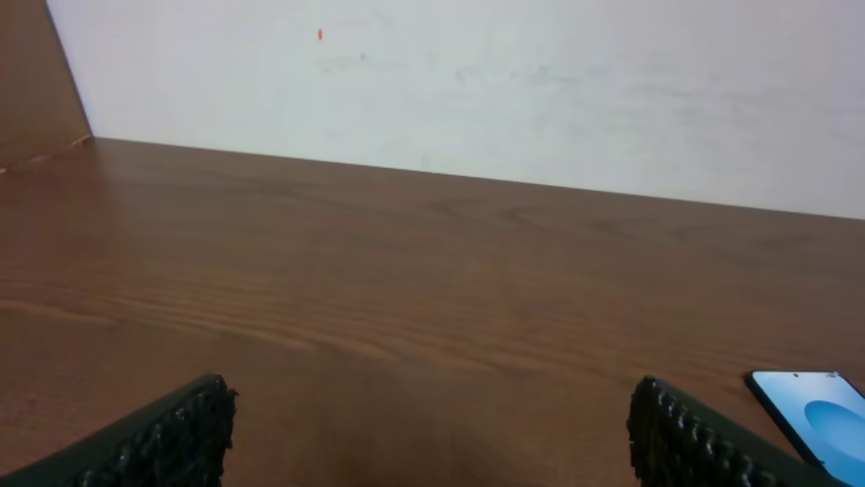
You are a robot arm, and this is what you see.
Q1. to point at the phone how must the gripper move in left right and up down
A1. 26.9cm to the right, 16.4cm down

